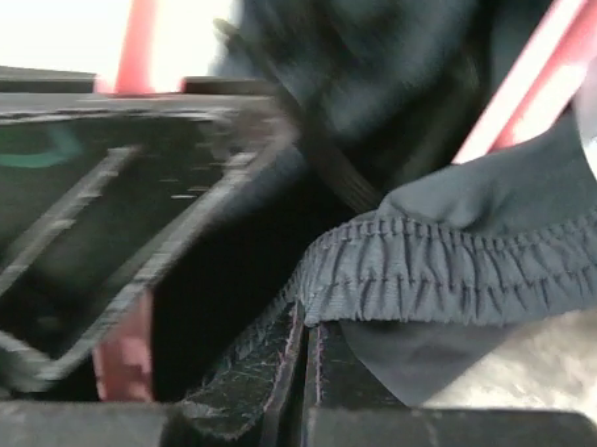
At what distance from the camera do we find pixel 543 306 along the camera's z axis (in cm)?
14.3

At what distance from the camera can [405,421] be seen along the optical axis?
32 mm

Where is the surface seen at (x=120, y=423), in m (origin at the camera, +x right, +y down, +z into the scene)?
(-0.012, 0.013, 0.033)

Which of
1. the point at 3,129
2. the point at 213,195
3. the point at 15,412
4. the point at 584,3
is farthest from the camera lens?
the point at 584,3

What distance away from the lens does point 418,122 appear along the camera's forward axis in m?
0.206

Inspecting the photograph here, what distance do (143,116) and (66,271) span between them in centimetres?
4.1

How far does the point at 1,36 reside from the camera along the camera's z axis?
36.0cm

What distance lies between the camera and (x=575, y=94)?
160 mm

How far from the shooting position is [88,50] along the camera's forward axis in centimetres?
32.2

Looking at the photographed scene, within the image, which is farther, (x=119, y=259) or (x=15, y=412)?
(x=119, y=259)

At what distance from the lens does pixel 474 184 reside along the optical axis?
0.509ft

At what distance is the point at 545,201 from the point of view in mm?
155

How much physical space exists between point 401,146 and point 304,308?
98 millimetres

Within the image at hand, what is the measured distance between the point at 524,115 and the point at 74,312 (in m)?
0.141

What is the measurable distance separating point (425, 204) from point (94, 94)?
0.307ft

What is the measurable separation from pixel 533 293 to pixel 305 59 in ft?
0.433

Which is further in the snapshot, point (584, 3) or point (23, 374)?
point (584, 3)

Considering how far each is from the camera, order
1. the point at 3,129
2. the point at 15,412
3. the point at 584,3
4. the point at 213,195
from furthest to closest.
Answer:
1. the point at 584,3
2. the point at 213,195
3. the point at 3,129
4. the point at 15,412

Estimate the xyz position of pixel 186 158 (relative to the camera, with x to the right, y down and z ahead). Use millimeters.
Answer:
(-27, -16, 127)

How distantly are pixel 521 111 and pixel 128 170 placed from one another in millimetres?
118

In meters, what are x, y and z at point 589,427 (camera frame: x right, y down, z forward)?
(0.019, 0.013, 0.032)

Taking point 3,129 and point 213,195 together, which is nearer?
point 3,129

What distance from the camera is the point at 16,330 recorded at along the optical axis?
12.0 centimetres
